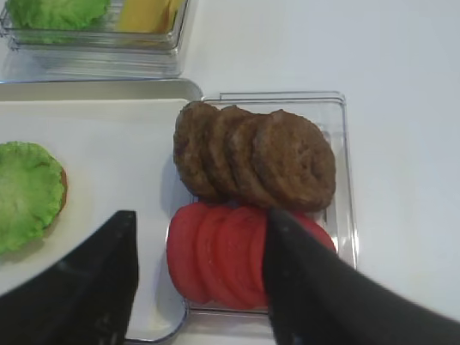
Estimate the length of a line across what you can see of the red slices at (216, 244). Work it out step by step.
True size ≈ 7.6 cm
Endpoints: (216, 206), (216, 302)
Size in pixels = 302 - 206 = 96 px
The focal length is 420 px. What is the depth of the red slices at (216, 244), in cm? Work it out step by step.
Distance from the camera = focal length * true size / size in pixels = 420 * 7.6 / 96 = 33.2 cm
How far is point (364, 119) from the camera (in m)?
0.419
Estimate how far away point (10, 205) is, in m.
0.400
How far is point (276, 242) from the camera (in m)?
0.100
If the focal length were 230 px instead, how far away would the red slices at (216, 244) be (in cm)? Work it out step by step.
Distance from the camera = focal length * true size / size in pixels = 230 * 7.6 / 96 = 18.2 cm
